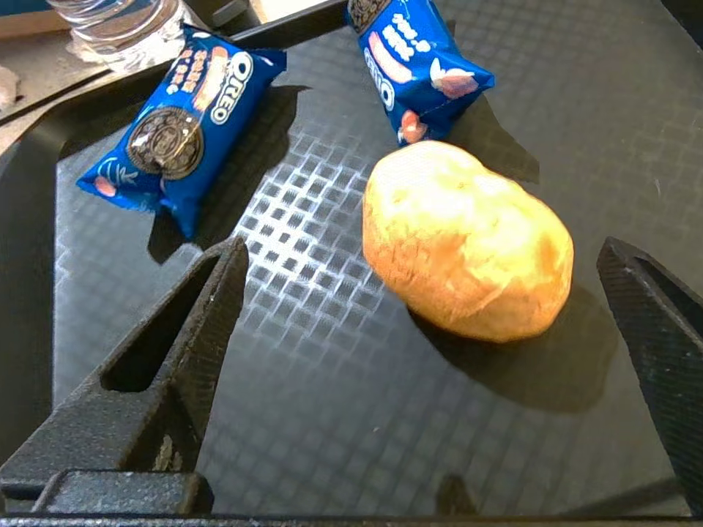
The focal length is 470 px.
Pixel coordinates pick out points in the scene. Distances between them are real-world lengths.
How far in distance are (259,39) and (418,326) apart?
0.206m

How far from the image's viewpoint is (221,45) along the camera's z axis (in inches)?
10.00

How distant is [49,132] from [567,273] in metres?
0.324

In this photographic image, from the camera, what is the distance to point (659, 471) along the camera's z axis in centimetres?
16.3

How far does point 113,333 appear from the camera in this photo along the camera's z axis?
0.832 ft

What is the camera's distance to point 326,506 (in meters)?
0.192

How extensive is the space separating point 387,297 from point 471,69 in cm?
10.7

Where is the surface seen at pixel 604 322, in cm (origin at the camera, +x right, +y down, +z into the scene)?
(10.5, 2.4, 18.8)

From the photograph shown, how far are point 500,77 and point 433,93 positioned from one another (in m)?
0.067

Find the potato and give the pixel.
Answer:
(466,241)

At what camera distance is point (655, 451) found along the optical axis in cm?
16.6

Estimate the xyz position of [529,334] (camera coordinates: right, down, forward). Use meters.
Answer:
(0.063, 0.025, 0.161)

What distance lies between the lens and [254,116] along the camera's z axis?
28.6 centimetres

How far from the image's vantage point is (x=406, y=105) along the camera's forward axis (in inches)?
8.54

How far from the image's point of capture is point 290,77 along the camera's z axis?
11.44 inches
